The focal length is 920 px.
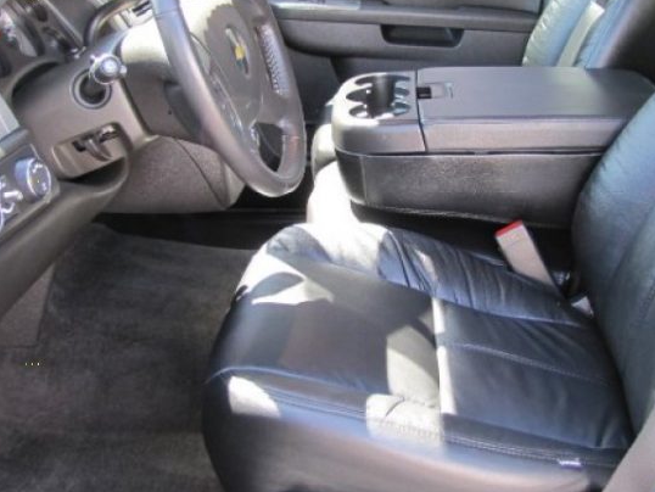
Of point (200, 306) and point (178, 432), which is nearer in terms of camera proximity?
point (178, 432)

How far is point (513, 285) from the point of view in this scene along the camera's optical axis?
5.11ft

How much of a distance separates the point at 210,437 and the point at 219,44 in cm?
68

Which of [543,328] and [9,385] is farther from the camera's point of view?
[9,385]

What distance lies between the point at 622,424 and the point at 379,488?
34cm

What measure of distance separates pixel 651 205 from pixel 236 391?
686 millimetres

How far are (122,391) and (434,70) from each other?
38.0 inches

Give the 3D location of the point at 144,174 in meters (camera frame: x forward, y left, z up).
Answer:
(2.14, 0.42, 0.17)

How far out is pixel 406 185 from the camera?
5.48 ft

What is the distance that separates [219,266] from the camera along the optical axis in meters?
2.50

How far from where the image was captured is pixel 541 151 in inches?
64.0

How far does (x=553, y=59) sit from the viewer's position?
2.22 meters

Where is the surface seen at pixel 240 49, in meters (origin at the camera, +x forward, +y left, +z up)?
(1.62, 0.15, 0.35)

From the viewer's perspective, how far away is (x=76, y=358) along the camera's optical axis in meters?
2.13

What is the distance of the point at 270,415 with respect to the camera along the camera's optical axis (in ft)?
3.65

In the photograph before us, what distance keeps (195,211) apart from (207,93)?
99cm

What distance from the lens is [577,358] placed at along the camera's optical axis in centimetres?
135

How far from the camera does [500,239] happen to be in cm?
164

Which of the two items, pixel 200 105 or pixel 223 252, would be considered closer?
pixel 200 105

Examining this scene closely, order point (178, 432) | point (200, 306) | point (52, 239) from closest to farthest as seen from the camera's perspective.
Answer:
1. point (52, 239)
2. point (178, 432)
3. point (200, 306)

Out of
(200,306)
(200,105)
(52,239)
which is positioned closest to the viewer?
(200,105)

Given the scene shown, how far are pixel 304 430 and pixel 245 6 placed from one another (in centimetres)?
92

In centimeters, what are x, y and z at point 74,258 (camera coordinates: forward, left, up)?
(232, 62, -3)
